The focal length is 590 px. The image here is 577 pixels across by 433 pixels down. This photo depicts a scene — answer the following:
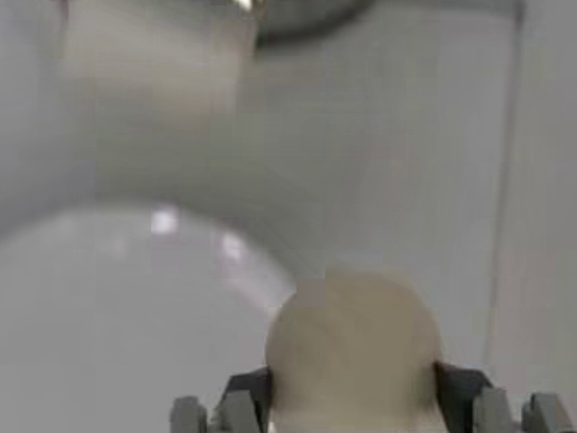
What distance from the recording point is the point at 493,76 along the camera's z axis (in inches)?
22.25

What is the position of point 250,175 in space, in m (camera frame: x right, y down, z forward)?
(-0.030, -0.033, 0.491)

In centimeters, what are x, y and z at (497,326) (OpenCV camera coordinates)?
(20.0, 10.5, 55.1)

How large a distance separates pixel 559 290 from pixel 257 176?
274 mm

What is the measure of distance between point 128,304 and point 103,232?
5.8cm

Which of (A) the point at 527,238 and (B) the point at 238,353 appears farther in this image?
(A) the point at 527,238

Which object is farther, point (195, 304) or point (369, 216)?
point (369, 216)

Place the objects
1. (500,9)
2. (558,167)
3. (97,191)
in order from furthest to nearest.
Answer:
(500,9), (558,167), (97,191)

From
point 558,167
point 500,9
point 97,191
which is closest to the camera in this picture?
point 97,191

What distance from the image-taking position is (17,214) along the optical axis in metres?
0.440

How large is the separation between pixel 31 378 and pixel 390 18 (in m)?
0.417

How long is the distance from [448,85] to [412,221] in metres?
0.133

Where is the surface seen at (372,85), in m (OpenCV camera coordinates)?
(0.076, -0.115, 0.527)

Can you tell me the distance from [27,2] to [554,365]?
1.646 ft

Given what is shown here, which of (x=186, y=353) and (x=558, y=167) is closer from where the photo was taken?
(x=186, y=353)

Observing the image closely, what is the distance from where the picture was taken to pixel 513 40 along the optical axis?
22.62 inches

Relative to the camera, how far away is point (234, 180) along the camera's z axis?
0.487 m

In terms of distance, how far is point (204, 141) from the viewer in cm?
48.1

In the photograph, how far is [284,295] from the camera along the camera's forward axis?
1.551 ft

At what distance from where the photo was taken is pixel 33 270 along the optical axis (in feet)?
1.399

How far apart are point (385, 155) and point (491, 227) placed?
0.130m

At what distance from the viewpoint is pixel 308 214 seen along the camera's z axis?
504 millimetres

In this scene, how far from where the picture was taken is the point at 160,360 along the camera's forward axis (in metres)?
0.460
